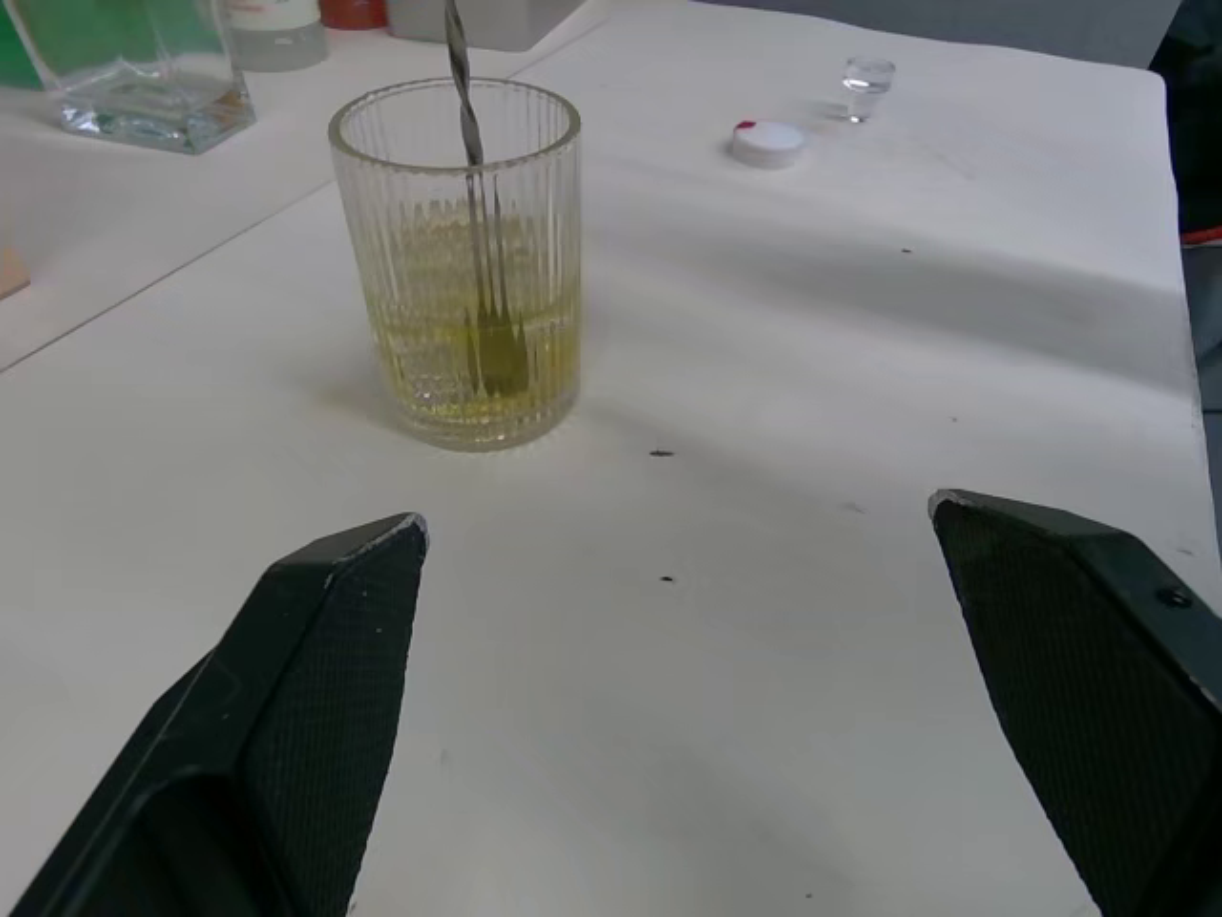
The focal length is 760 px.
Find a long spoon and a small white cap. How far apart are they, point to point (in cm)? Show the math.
Long spoon: at (474, 184), depth ≈ 19.5 cm
Small white cap: at (768, 140), depth ≈ 39.9 cm
Offset across the image ≈ 15.4 cm
Depth offset = 39.9 - 19.5 = 20.4 cm
Straight-line distance = √(offset across the image² + depth offset²) = √(15.4² + 20.4²) = 25.6 cm
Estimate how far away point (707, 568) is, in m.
0.21
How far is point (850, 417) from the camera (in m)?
0.26
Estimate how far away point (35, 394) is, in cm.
25.9
